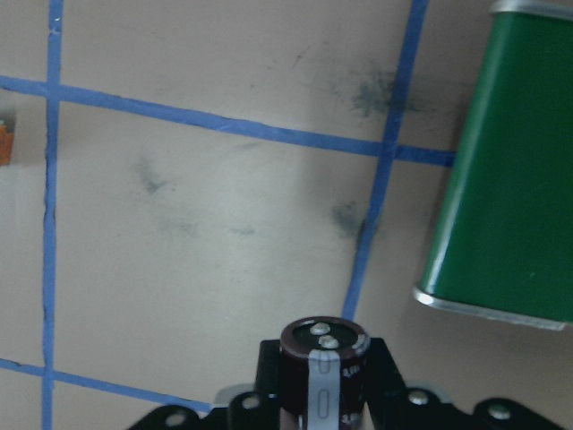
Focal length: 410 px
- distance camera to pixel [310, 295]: 319 millimeters
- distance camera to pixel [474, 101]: 216 millimeters
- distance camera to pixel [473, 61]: 266 millimeters
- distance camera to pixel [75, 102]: 299 millimeters
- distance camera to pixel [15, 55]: 295 millimeters
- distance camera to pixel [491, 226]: 225 millimeters
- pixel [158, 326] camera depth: 338 millimeters
